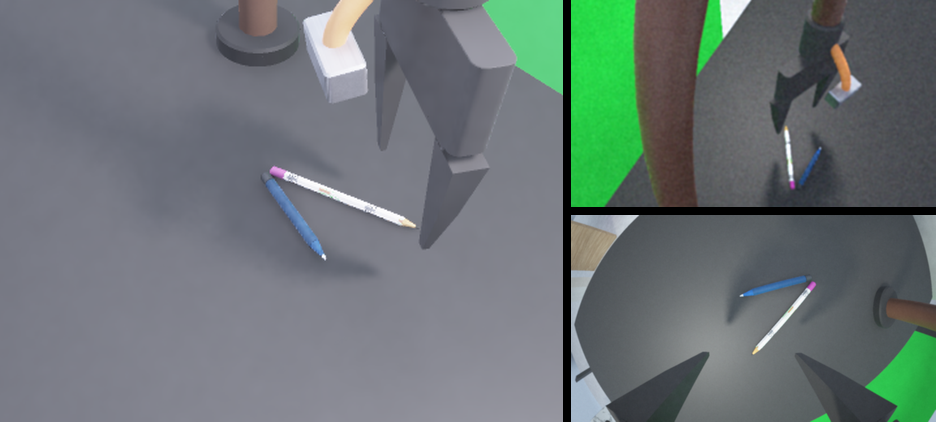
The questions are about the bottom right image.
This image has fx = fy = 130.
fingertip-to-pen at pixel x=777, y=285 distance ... 9.3 cm
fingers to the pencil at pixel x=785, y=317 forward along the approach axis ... 4.5 cm
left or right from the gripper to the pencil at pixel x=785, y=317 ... right
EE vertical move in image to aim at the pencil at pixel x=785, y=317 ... up
